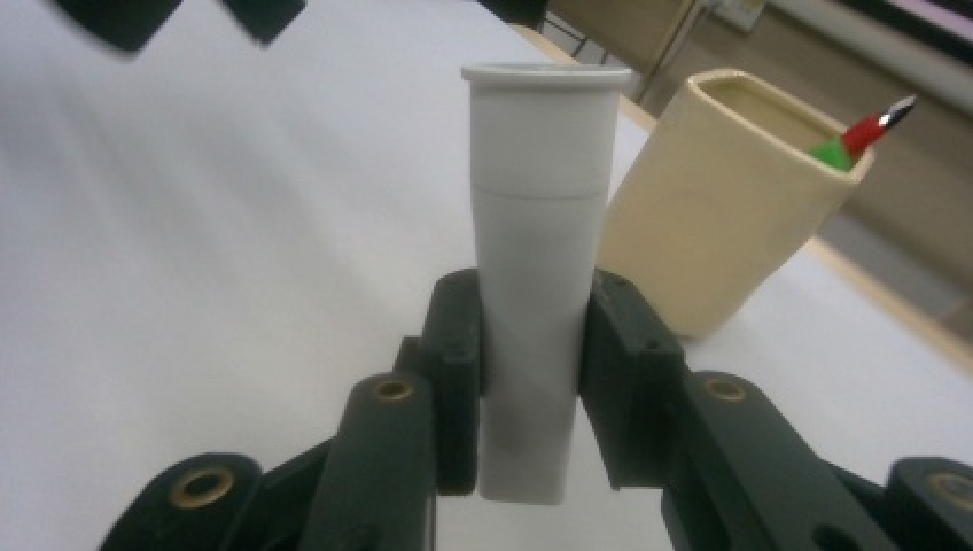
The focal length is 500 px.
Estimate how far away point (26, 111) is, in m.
0.239
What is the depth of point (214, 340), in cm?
18.7
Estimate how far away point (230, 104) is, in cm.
29.3
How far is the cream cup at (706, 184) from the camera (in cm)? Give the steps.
Actual size: about 7.9 cm
Opposite edges: (652, 138), (790, 256)
Size in pixels = sqrt((790 - 652)^2 + (256 - 138)^2) = 182 px
Depth = focal length * actual size / size in pixels = 500 * 7.9 / 182 = 21.7 cm
